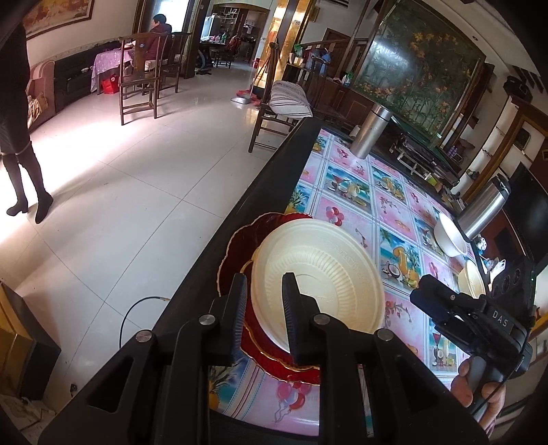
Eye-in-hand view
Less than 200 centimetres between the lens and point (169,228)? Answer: yes
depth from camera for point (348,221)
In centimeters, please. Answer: approx. 37.8 centimetres
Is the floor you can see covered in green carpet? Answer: No, the floor is covered in pale tiles.
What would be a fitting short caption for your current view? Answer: A cream bowl on a dining table
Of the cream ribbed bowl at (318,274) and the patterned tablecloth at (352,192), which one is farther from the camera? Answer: the patterned tablecloth
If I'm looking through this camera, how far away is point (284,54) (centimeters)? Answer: approx. 235.8 centimetres
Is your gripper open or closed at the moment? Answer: It is open.
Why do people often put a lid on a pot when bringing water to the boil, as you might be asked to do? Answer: A lid keeps the heat in, so the water boils sooner.
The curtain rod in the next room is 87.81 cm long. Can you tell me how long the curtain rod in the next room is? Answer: The curtain rod in the next room is 87.81 cm long.
